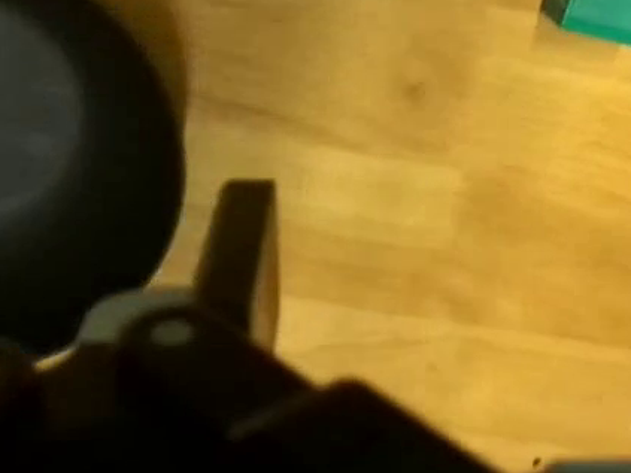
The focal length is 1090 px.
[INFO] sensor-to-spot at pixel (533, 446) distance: 53.3 cm
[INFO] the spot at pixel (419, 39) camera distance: 44.3 cm
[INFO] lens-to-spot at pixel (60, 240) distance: 45.2 cm
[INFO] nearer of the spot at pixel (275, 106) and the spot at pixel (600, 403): the spot at pixel (275, 106)
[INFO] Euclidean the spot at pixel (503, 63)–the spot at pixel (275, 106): 9.7 cm
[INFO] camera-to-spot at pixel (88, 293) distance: 44.9 cm
